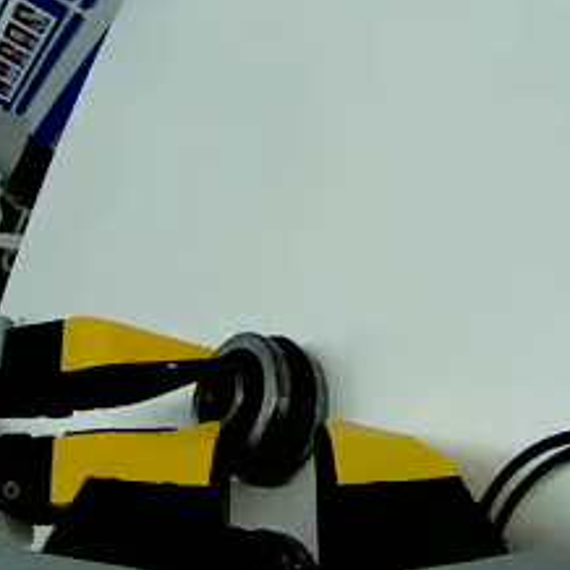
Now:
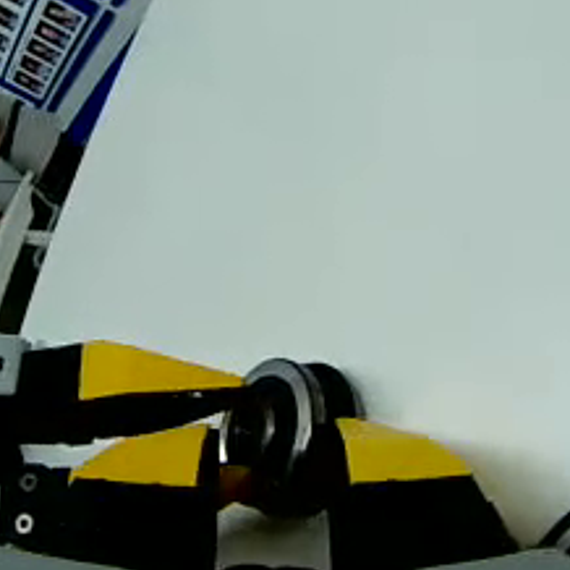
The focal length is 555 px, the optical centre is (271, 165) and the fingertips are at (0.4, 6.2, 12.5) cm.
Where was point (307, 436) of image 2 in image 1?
[273, 403]
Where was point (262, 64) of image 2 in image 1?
[234, 63]
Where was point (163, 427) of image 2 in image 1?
[141, 399]
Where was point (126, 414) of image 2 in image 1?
[105, 385]
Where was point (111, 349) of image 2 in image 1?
[91, 324]
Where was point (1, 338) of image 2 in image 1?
out of view
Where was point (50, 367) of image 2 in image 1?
[33, 342]
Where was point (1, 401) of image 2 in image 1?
out of view
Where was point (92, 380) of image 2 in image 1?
[74, 353]
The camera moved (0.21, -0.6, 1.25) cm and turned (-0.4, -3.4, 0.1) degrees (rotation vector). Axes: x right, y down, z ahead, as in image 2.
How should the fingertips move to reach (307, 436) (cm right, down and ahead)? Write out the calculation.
Match in image 1: (273, 403)
Lens distortion: too large to triangulate
Depth by eye ≈ 11.3 cm
Right of the camera ≈ 0.8 cm
Down from the camera ≈ 6.0 cm
From the fingertips = (right, down, depth) − fingertips = (0.8, 6.0, 11.3) − (0.4, 6.2, 12.5) = (0.4, -0.2, -1.2) cm
Between the fingers? yes
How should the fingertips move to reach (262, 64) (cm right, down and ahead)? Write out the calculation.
Match in image 1: (234, 63)
Lens distortion: small
Corrected for the turn = (234, 63) rotated by (0.4, 3.4, -0.1) degrees = (267, 59)
Shift in x = 267 − 262 = 5 px, too small to triangulate
Depth by eye ≈ 31.5 cm
Right of the camera = (x − centre x) × depth / focal length = (262 − 271) × 31.5 / 555 = -0.5 cm
Down from the camera = (y − centre y) × depth / focal length = (64 − 165) × 31.5 / 555 = -5.7 cm
From the fingertips = (right, down, depth) − fingertips = (-0.5, -5.7, 31.5) − (0.4, 6.2, 12.5) = (-0.9, -11.9, 19.0) cm
Between the fingers? no
